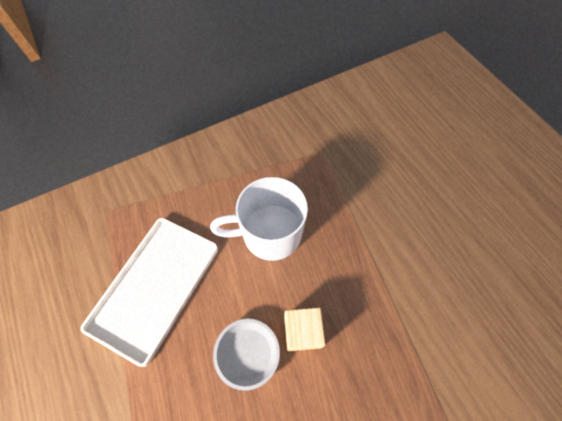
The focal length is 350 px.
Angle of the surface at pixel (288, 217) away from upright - 89°
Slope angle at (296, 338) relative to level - 0°
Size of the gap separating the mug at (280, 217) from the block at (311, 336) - 81 millimeters
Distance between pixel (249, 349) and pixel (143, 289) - 175 millimeters
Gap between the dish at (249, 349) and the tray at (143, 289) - 69 millimeters
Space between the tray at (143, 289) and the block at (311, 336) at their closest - 133 millimeters
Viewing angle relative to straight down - 26°
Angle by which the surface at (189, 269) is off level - 0°
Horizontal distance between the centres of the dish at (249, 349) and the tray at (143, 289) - 164 millimeters
